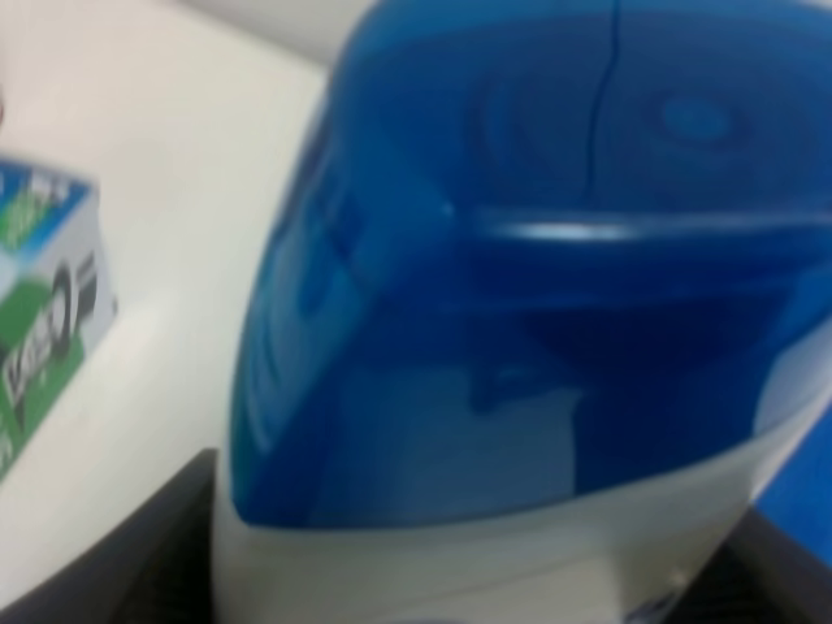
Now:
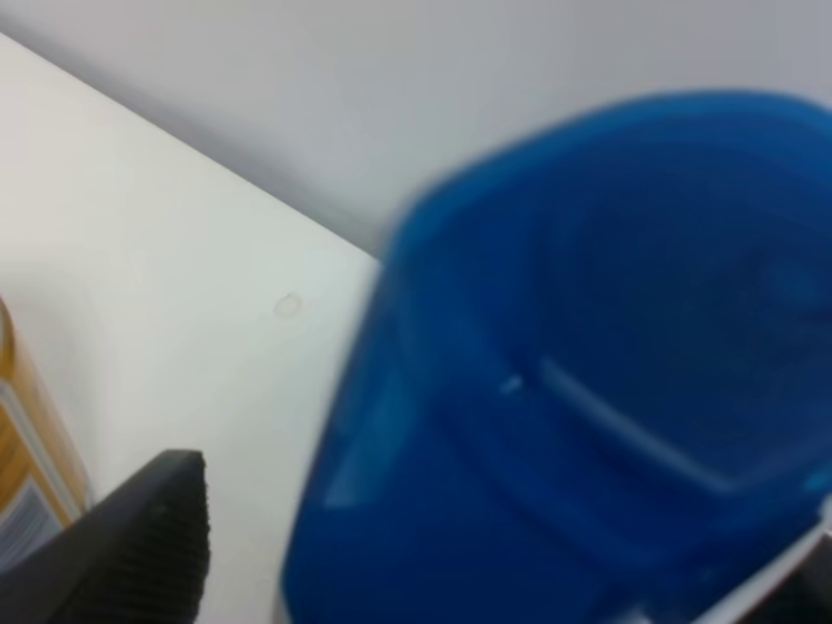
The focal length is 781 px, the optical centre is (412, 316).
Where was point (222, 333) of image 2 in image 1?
[68, 61]
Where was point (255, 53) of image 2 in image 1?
out of view
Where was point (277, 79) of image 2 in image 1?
out of view
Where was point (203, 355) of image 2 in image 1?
[56, 71]
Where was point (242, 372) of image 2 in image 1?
[83, 79]
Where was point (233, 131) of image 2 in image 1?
out of view
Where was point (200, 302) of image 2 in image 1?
[52, 47]
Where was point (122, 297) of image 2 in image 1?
[0, 44]
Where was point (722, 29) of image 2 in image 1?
out of view
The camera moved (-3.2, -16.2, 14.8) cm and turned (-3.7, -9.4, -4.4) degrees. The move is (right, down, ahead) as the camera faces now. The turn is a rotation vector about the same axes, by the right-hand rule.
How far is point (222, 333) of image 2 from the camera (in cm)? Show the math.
Match in image 1: (68, 61)
Lens distortion: small
Without the rotation = (68, 61) rotated by (3.7, 9.4, 4.4) degrees = (227, -1)
Parallax in y = -1 - 333 = -334 px
Pixels from centre = -1 - 316 = -317 px
Depth = (focal length · move down - pixels from centre · move ahead) / parallax = (781 · (-16.2) - (-317) · 14.8) / (-334) = (-12652.2 - (-4691.6)) / (-334) = -7960.6 / (-334) = 23.8 cm
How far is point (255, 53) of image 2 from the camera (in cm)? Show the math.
Match in image 1: out of view, so can't triangulate
Depth ≈ 24.8 cm
